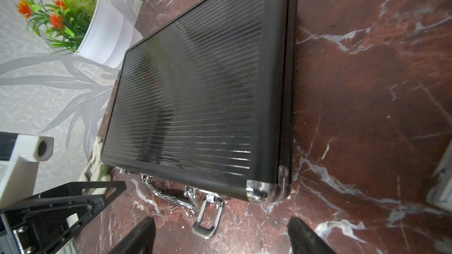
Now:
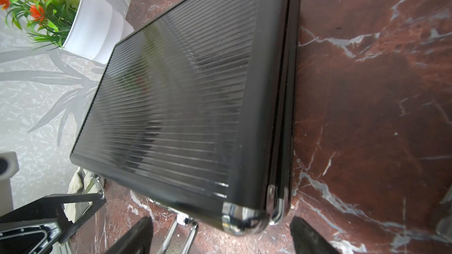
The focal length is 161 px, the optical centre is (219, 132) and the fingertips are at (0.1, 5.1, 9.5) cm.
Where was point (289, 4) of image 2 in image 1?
[288, 3]
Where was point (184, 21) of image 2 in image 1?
[194, 26]
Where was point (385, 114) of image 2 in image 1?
[378, 99]
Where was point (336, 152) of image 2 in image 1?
[334, 137]
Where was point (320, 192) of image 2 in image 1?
[320, 175]
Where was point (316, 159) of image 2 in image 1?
[315, 145]
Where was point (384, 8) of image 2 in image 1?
[373, 6]
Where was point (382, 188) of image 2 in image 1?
[377, 167]
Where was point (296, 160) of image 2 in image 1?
[296, 147]
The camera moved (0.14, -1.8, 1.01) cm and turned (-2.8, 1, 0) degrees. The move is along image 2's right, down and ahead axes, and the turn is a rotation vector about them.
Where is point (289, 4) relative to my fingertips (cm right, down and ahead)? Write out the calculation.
Match in image 1: (288, 3)
Lens distortion: small, but non-square pixels can throw off triangulation
Depth ≈ 12.7 cm
Right of the camera ≈ 5.5 cm
Down from the camera ≈ -9.5 cm
From the fingertips = (right, down, depth) − fingertips = (5.5, -9.5, 12.7) − (0.1, 5.1, 9.5) = (5.4, -14.6, 3.2) cm
If I closed now, would that point be between the fingertips? no
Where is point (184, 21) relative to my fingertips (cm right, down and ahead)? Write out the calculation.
Match in image 1: (194, 26)
Lens distortion: small, but non-square pixels can throw off triangulation
Depth ≈ 18.6 cm
Right of the camera ≈ -4.1 cm
Down from the camera ≈ -12.1 cm
From the fingertips = (right, down, depth) − fingertips = (-4.1, -12.1, 18.6) − (0.1, 5.1, 9.5) = (-4.2, -17.2, 9.1) cm
If I closed now, would that point be between the fingertips? no
